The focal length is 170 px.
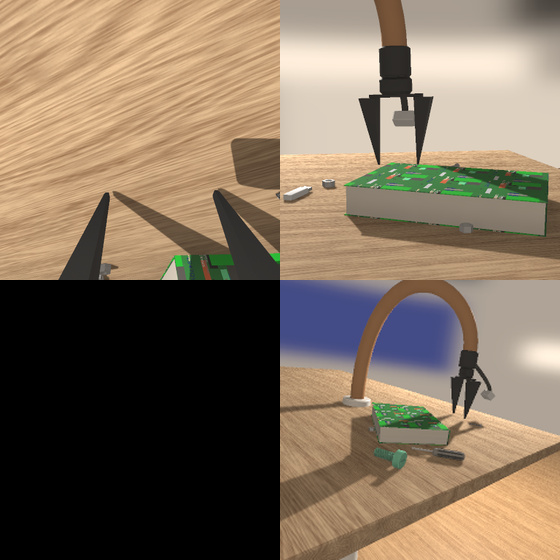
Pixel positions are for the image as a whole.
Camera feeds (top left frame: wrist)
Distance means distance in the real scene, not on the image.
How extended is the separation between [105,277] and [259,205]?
254mm

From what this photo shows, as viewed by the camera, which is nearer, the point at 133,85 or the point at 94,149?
the point at 133,85

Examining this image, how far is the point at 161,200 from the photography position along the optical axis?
0.13m

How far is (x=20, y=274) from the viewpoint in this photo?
23.3 cm

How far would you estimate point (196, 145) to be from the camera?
0.309 feet

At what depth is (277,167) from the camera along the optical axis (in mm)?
109

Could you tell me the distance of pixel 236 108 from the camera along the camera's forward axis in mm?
80

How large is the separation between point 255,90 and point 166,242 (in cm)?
17.3

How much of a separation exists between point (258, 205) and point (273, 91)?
106mm

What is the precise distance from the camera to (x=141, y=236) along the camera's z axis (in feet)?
0.56

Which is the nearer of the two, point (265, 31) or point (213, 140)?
point (265, 31)

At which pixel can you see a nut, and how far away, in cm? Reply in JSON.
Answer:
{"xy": [105, 269], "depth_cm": 21.2}

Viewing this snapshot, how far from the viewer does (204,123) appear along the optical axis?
8.5 centimetres

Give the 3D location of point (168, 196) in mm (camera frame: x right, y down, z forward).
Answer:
(21, 42, 125)

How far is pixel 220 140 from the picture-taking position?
9.2 centimetres

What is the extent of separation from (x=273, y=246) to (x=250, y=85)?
23.2cm

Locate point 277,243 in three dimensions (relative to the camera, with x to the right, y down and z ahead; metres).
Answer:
(0.164, 0.123, 0.196)
